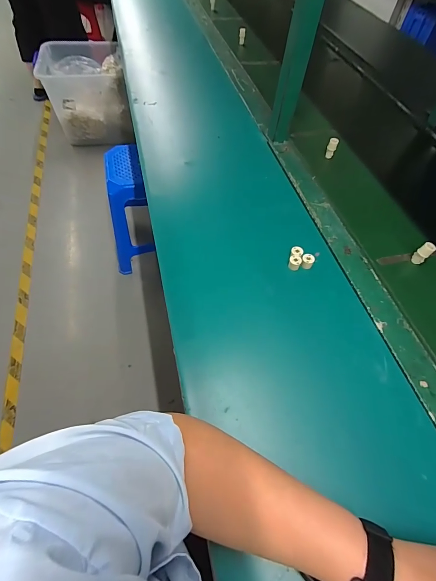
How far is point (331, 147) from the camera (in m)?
0.69
